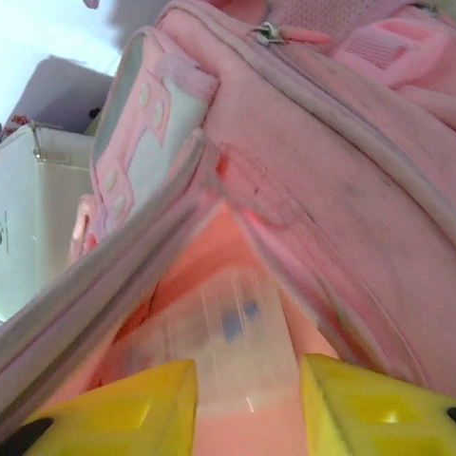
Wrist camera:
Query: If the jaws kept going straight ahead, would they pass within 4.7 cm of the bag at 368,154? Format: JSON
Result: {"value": false}
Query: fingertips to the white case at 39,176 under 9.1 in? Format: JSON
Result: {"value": false}
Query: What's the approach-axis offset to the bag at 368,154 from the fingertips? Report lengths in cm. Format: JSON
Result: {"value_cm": 4.9}
